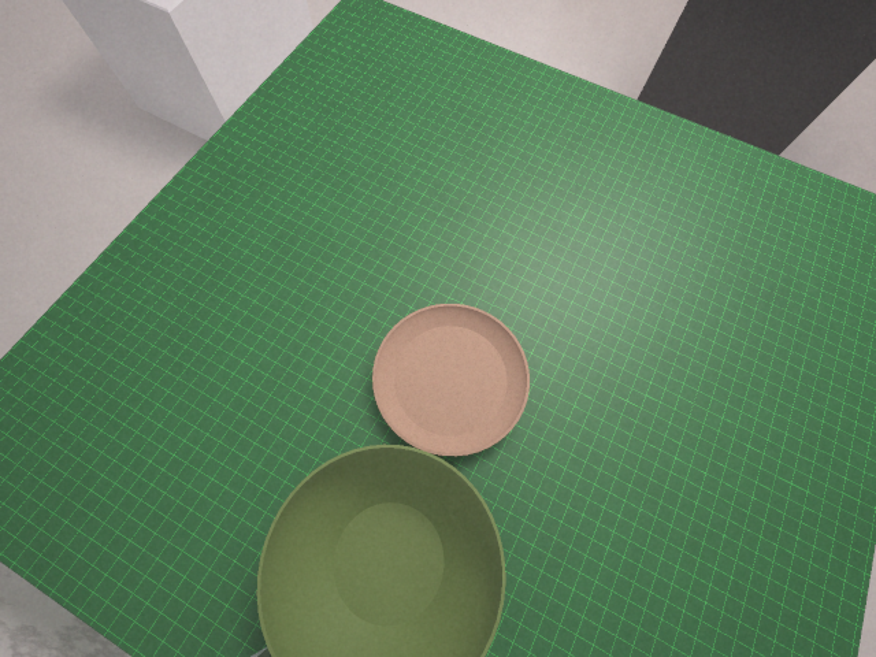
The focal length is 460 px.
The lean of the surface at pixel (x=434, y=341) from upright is 90°.
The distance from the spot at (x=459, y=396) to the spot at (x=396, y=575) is 21.2 centimetres.
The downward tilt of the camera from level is 68°.
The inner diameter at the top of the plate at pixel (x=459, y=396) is 18.8 centimetres.
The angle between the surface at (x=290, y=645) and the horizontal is 67°.
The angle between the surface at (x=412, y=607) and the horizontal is 0°.
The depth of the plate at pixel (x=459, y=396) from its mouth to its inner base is 1.7 centimetres.
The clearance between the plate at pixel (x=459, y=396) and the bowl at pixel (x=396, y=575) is 2.8 centimetres.
